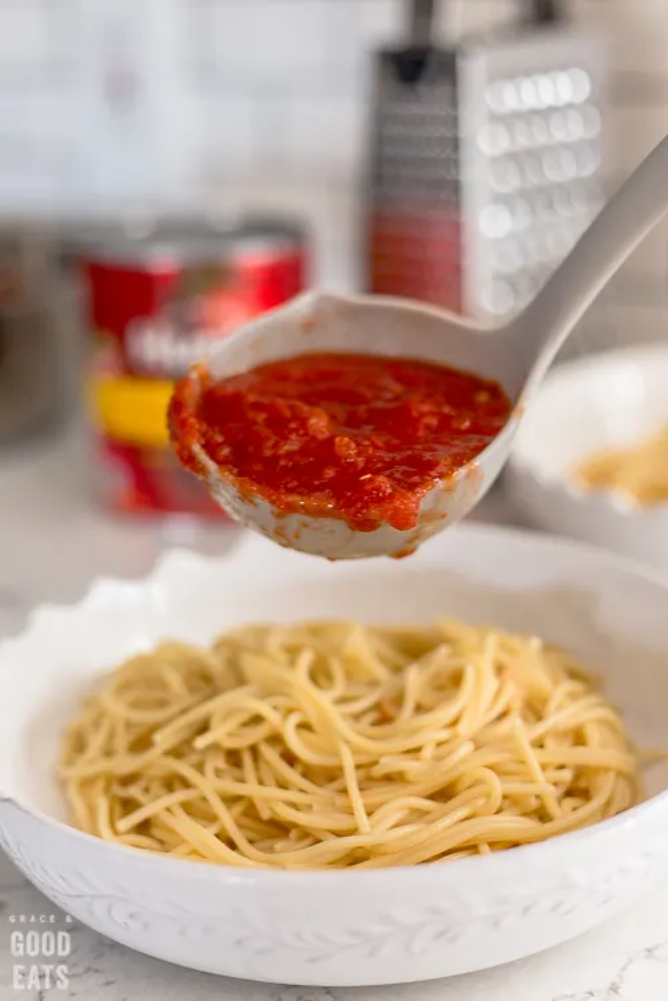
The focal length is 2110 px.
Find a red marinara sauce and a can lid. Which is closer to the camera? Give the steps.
Red marinara sauce: pixel (338, 431), depth ≈ 67.0 cm
Can lid: pixel (193, 243), depth ≈ 92.5 cm
Depths: 67.0 < 92.5
Closer: red marinara sauce
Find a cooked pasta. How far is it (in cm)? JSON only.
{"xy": [345, 749], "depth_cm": 68.2}
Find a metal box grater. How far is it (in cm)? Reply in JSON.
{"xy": [484, 167], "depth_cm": 90.6}
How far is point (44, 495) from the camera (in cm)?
97.5
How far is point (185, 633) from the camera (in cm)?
76.2
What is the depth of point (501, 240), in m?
0.918
